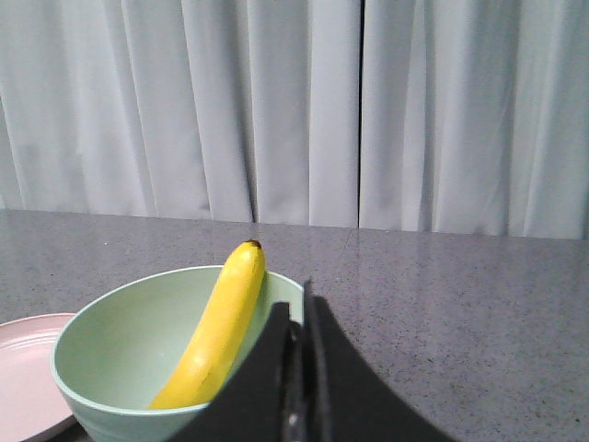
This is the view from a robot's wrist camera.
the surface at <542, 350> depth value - 46.3cm
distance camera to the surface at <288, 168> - 81.7cm
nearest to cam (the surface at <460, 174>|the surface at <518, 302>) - the surface at <518, 302>
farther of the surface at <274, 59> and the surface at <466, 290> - the surface at <274, 59>
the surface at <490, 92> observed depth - 69.0cm
